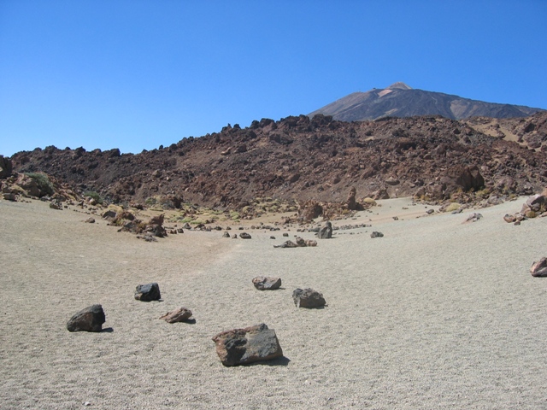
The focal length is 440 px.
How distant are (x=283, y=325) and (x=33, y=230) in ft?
27.6

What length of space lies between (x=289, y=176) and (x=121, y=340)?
3898 cm

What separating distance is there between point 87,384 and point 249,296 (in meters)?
3.98

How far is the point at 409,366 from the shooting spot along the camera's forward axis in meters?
4.50

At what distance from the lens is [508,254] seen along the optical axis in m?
9.32

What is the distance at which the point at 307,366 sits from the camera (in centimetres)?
456

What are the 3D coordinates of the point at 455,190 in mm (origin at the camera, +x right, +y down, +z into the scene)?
(11212, -919, 26734)

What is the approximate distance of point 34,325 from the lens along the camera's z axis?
203 inches

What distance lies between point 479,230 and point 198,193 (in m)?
34.6

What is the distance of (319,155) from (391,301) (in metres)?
42.0

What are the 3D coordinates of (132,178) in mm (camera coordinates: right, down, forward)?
(-16347, -3013, 50281)

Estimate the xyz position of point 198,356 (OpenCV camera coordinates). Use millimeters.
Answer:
(-815, 1654, 4742)

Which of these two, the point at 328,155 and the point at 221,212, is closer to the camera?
the point at 221,212

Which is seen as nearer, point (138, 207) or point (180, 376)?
point (180, 376)

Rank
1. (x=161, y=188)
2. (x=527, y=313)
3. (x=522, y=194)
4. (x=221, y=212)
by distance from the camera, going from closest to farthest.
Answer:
(x=527, y=313) < (x=522, y=194) < (x=221, y=212) < (x=161, y=188)

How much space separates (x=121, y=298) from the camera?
6.99 metres

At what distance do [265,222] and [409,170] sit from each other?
13.7 m

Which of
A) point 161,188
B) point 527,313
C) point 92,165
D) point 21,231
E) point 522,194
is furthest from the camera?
point 92,165

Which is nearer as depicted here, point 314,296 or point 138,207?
point 314,296

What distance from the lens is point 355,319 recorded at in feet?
20.6

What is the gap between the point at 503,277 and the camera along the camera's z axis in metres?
7.91

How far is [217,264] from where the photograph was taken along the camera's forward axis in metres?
11.0

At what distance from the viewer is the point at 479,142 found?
47.2 m
